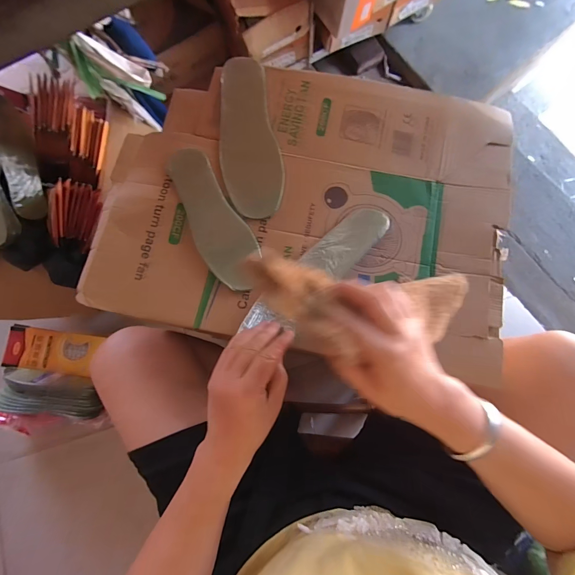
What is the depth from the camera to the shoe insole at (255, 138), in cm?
45.0
